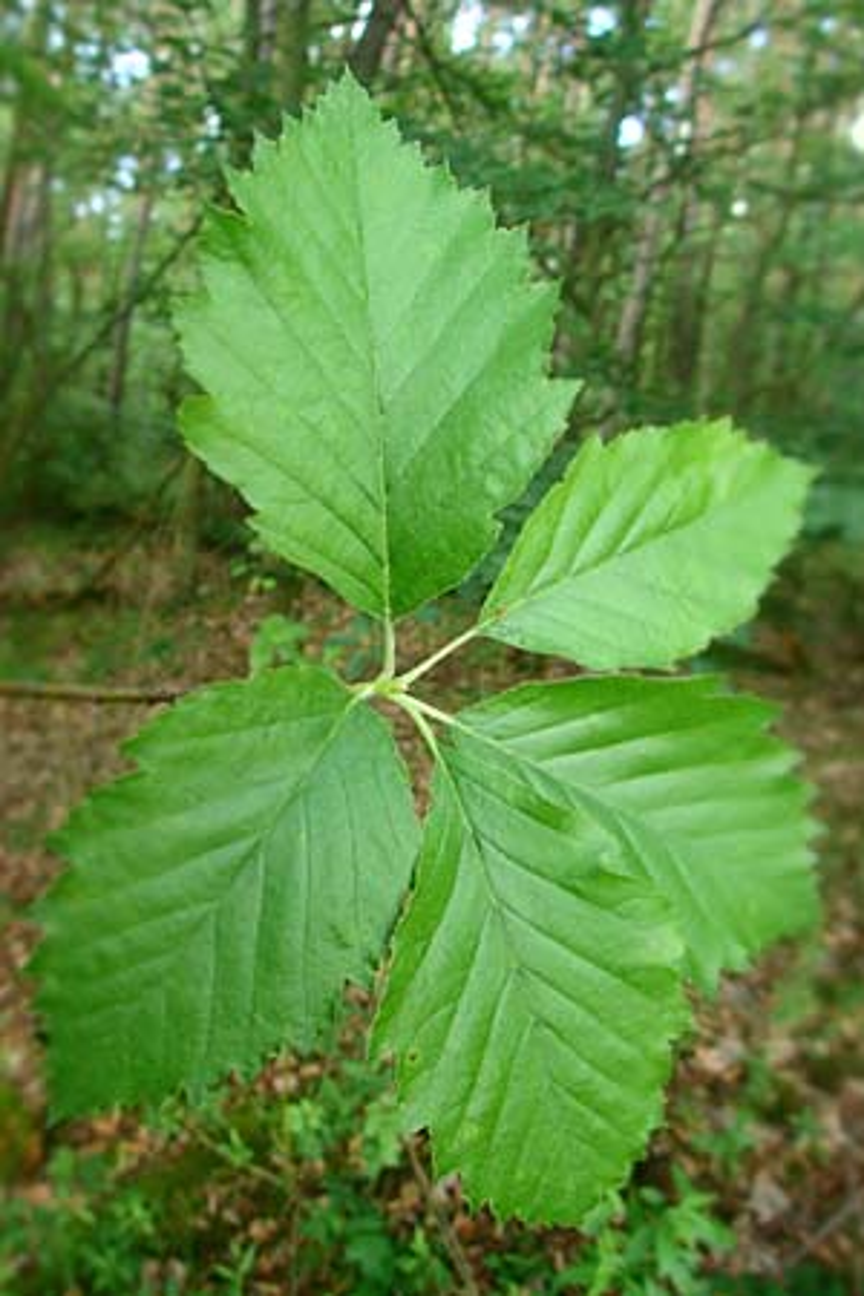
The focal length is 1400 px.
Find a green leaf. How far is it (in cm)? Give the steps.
Location: (370, 358)
Opposite edges: (324, 99), (416, 606)
Size in the image = √((416 − 324)² + (606 − 99)²) = 515 px
Real size ≈ 8.3 cm
Depth = focal length × real size / size in the image = 1400 × 8.3 / 515 = 22.6 cm
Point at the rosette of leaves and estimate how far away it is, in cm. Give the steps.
Location: (528, 779)
Opposite edges: (347, 79), (476, 1202)
Size in the image = √((476 − 347)² + (1202 − 79)²) = 1130 px
Real size ≈ 17.8 cm
Depth = focal length × real size / size in the image = 1400 × 17.8 / 1130 = 22.1 cm
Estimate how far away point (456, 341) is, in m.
0.228
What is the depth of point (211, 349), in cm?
21.6
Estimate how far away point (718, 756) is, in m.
0.232
